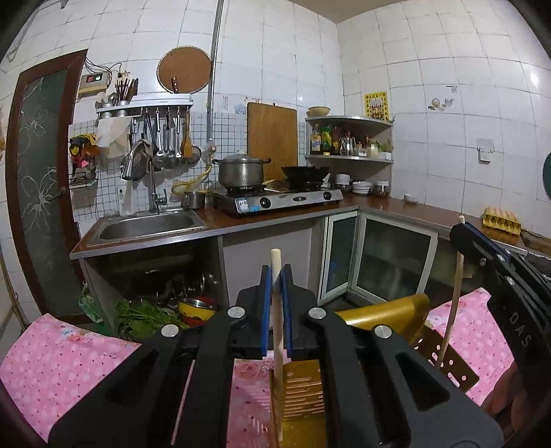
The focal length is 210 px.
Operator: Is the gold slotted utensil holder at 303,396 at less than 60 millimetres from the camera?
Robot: no
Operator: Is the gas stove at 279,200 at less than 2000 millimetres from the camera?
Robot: yes
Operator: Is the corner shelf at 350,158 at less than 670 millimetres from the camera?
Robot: no
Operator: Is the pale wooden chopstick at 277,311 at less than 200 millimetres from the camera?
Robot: yes
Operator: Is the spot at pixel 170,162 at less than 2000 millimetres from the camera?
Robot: yes
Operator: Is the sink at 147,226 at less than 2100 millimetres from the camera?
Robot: yes
